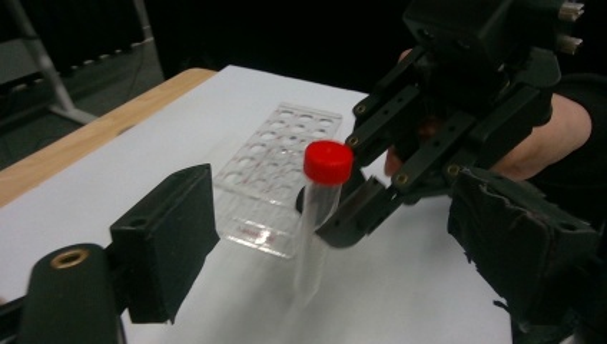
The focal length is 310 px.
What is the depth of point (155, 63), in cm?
213.2
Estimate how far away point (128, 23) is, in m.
2.20
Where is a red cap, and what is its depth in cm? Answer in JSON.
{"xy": [329, 156], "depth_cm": 13.3}
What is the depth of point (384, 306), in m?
0.26
